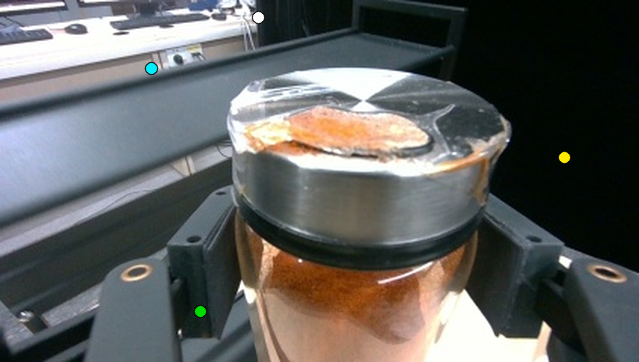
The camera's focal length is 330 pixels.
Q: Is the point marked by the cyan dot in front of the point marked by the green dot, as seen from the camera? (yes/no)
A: No
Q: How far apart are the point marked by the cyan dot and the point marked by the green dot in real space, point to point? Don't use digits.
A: One thousand six hundred twenty-eight millimetres
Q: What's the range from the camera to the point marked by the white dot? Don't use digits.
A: One thousand two hundred fifty-six millimetres
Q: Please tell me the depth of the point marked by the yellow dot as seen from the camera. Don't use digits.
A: Eight hundred eighty-nine millimetres
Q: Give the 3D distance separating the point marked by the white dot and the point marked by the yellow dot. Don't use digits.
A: One thousand one hundred twenty-nine millimetres
